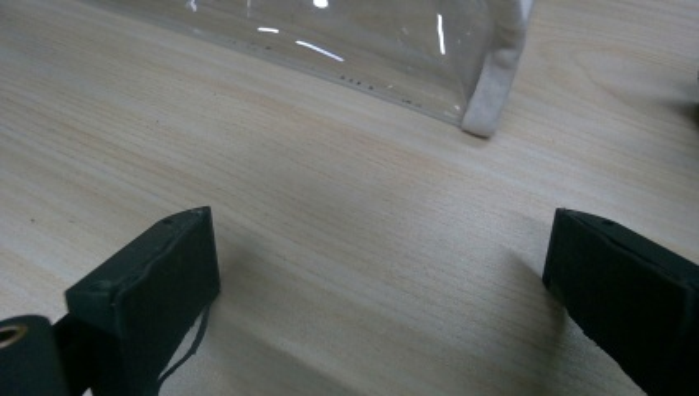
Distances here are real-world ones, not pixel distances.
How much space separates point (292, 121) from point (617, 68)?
127 millimetres

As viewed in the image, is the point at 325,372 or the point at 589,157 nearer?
the point at 325,372

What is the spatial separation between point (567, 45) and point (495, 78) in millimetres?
41

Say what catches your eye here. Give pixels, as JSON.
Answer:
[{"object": "clear bag", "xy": [345, 50]}]

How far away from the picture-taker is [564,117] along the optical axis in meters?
0.127

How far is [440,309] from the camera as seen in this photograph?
97 mm

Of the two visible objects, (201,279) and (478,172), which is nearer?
(201,279)

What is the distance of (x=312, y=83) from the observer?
0.135 meters

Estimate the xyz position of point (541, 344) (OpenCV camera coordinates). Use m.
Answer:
(0.050, 0.038, 0.093)

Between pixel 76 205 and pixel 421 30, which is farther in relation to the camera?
pixel 421 30

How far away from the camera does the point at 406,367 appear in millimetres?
91

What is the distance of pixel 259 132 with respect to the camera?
12.4cm

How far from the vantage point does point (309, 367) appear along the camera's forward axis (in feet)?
0.296

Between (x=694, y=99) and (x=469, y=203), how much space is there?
0.325ft

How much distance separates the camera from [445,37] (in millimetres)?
146

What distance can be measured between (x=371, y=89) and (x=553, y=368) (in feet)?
0.339

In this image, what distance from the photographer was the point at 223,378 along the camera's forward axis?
3.50 inches

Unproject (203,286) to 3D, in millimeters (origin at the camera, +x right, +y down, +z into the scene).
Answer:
(-31, 19, 76)
